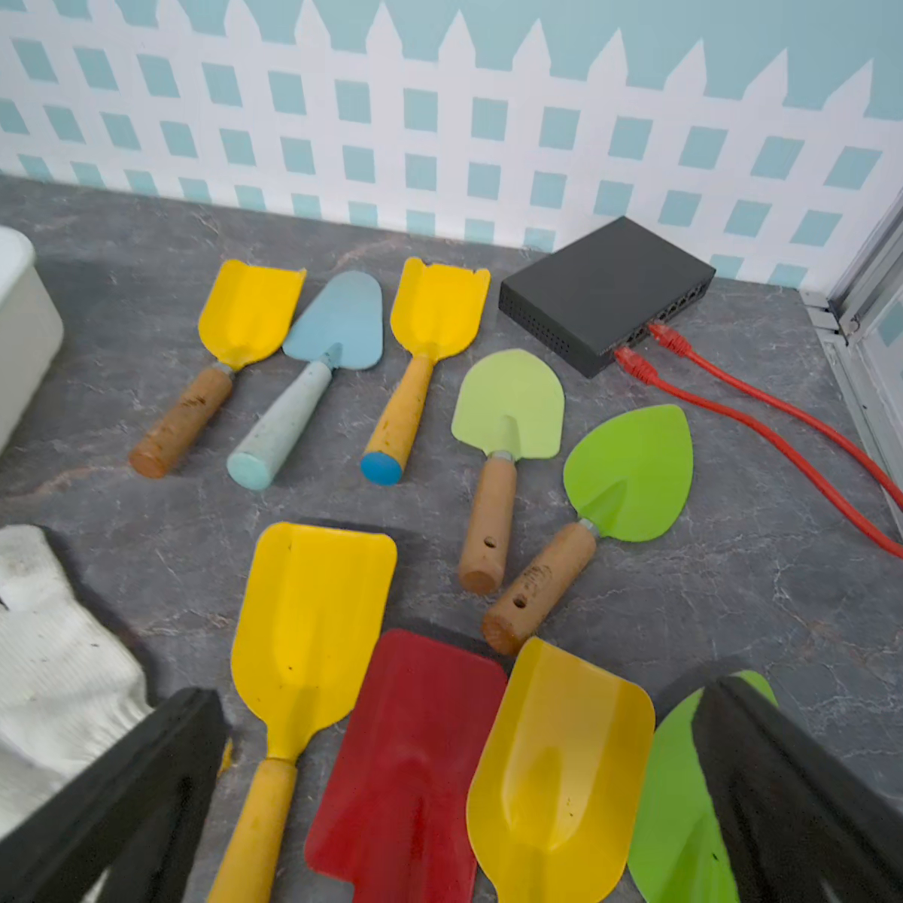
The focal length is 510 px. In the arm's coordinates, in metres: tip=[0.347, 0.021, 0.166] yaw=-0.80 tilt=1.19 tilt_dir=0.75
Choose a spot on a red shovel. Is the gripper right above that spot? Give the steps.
Red shovel: pixel (413, 751)
Where the gripper would land: (438, 831)
Offset right in the image ≈ -0.012 m
Offset up in the image ≈ 0.027 m
Image right, in the arm's axes = (cos(yaw), sin(yaw)) = (cos(-0.80), sin(-0.80)) = (0.697, -0.717)
Image up, in the arm's axes = (-sin(yaw), cos(yaw)) = (0.717, 0.697)
Move = offset right × image right + offset up × image up = -0.012 × (0.697, -0.717) + 0.027 × (0.717, 0.697) = (0.011, 0.027) m
New position = tip + move = (0.347, 0.021) + (0.011, 0.027) = (0.358, 0.048) m
Length of the move = √(0.011² + 0.027²) = 0.029 m
Lined up (within 0.02 m)? 0.029 ≥ 0.02, so no
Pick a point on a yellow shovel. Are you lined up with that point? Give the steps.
Yellow shovel: pixel (560, 767)
Where the gripper would land: (438, 831)
Offset right in the image ≈ 0.053 m
Offset up in the image ≈ 0.020 m
Image right, in the arm's axes = (cos(yaw), sin(yaw)) = (cos(-0.80), sin(-0.80)) = (0.697, -0.717)
Image up, in the arm's axes = (-sin(yaw), cos(yaw)) = (0.717, 0.697)
Move = offset right × image right + offset up × image up = 0.053 × (0.697, -0.717) + 0.020 × (0.717, 0.697) = (0.051, -0.024) m
New position = tip + move = (0.347, 0.021) + (0.051, -0.024) = (0.398, -0.003) m
Length of the move = √(0.051² + (-0.024)²) = 0.056 m
Lined up (within 0.02 m)? 0.056 ≥ 0.02, so no
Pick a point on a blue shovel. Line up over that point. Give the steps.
Blue shovel: pixel (332, 325)
Where the gripper would land: (438, 831)
Offset right in the image ≈ -0.091 m
Offset up in the image ≈ 0.292 m
Image right, in the arm's axes = (cos(yaw), sin(yaw)) = (cos(-0.80), sin(-0.80)) = (0.697, -0.717)
Image up, in the arm's axes = (-sin(yaw), cos(yaw)) = (0.717, 0.697)
Move = offset right × image right + offset up × image up = -0.091 × (0.697, -0.717) + 0.292 × (0.717, 0.697) = (0.146, 0.269) m
New position = tip + move = (0.347, 0.021) + (0.146, 0.269) = (0.493, 0.290) m
Length of the move = √(0.146² + 0.269²) = 0.306 m
Lined up before the move (within 0.02 m)? 0.306 ≥ 0.02, so no
